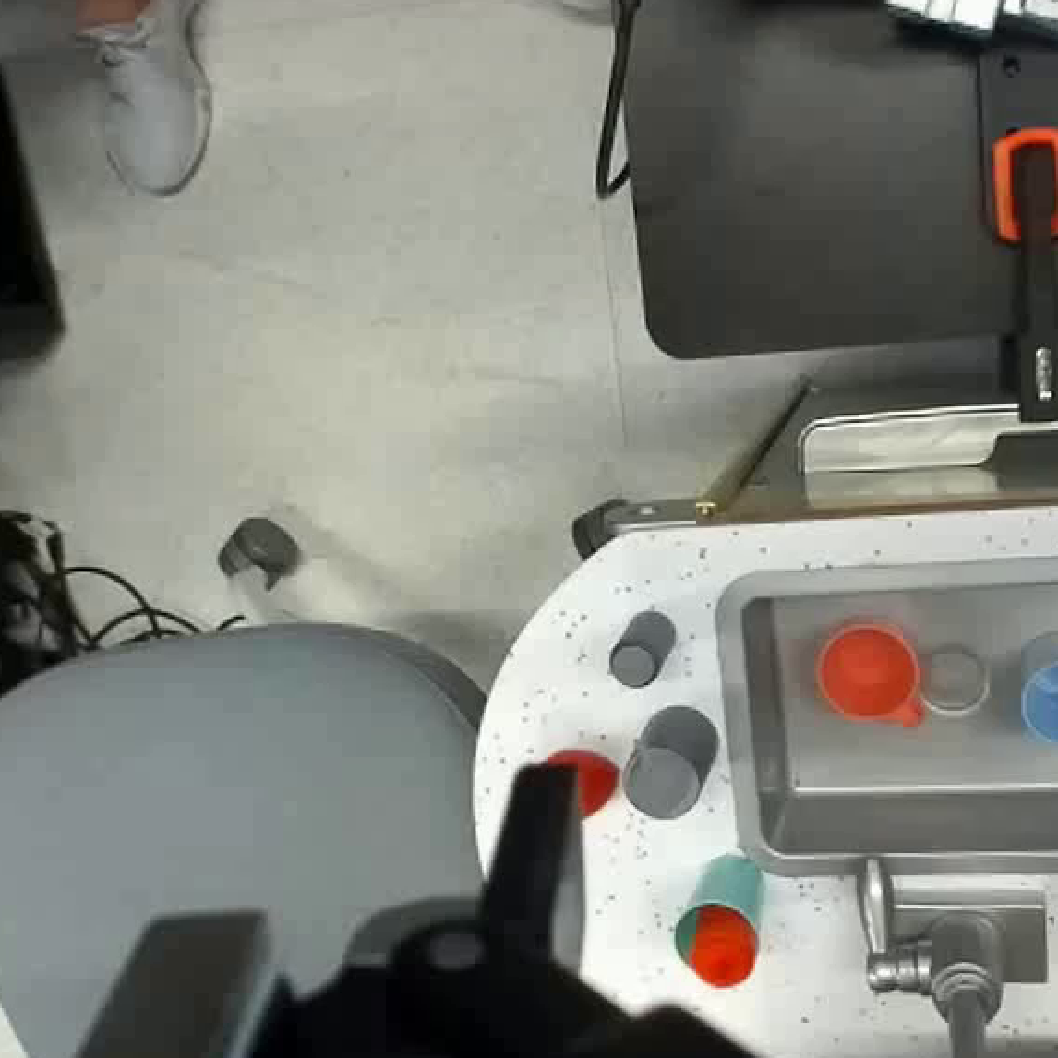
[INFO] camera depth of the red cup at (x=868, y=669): 82.1 cm
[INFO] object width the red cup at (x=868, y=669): 6.2 cm
